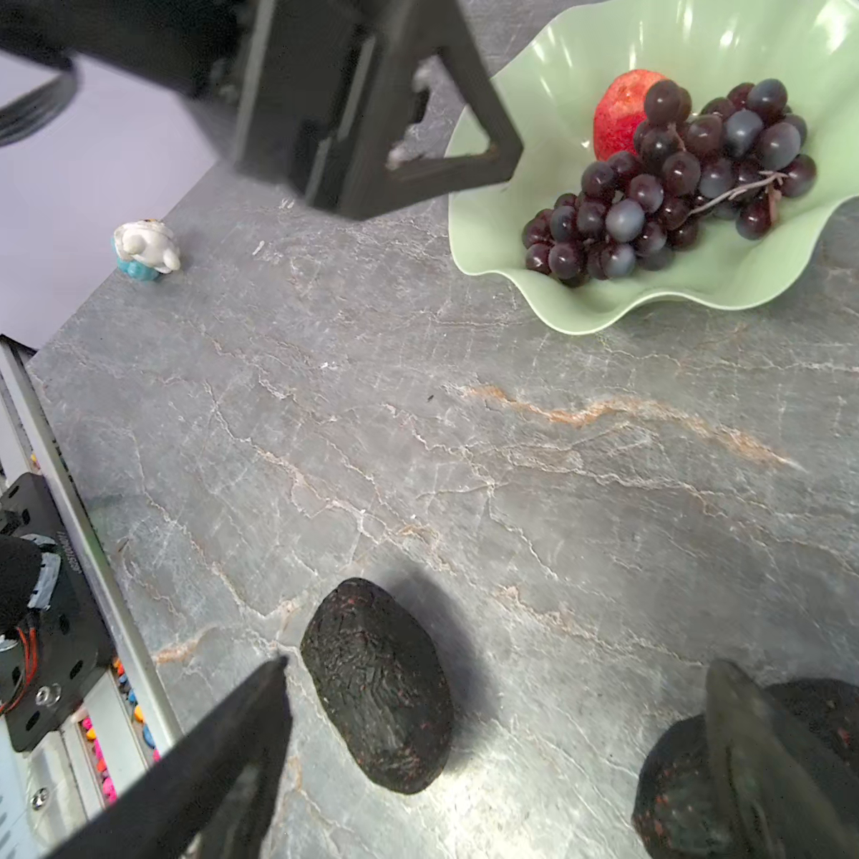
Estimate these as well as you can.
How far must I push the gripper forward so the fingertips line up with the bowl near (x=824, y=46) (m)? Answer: 0.230 m
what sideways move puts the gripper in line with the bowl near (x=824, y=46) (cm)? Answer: Right 16.9 cm
